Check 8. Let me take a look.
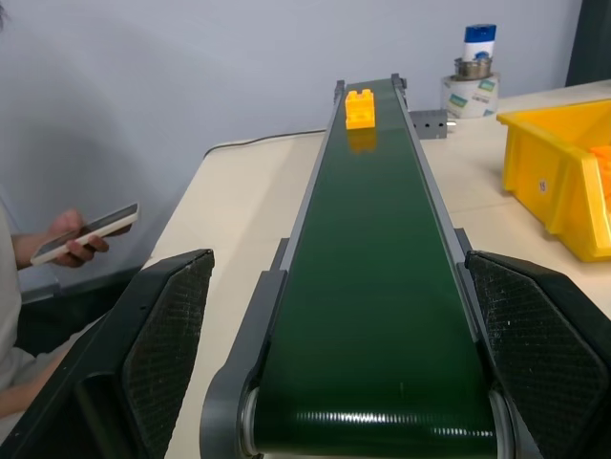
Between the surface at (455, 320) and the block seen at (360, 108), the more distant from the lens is the block seen at (360, 108).
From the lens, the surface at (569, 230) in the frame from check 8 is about 11 in away.
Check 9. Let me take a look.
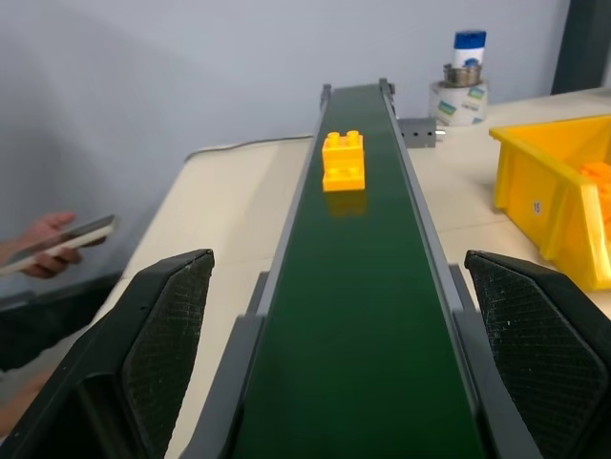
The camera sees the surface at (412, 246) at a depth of 8 in.
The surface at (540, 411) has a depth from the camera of 3 in.
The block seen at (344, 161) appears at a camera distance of 11 in.
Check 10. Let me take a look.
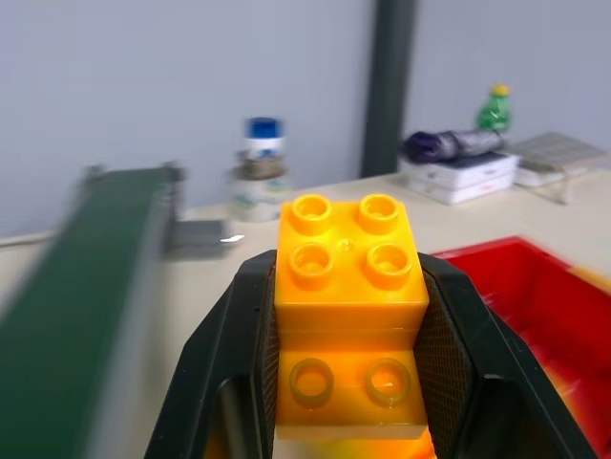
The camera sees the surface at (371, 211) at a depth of 4 in.
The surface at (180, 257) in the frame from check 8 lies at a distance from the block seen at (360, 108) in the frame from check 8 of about 14 in.
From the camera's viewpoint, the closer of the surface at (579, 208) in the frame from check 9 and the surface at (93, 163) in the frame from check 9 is the surface at (579, 208) in the frame from check 9.
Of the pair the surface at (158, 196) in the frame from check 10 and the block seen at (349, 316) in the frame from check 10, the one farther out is the surface at (158, 196) in the frame from check 10.
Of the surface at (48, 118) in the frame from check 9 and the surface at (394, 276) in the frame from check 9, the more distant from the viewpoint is the surface at (48, 118) in the frame from check 9.
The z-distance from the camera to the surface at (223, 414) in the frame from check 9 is 5 in.
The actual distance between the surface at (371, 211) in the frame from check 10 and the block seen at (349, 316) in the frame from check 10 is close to 1 in.
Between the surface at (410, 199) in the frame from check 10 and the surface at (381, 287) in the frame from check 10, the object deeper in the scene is the surface at (410, 199) in the frame from check 10.
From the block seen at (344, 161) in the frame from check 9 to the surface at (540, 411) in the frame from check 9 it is 8 in.
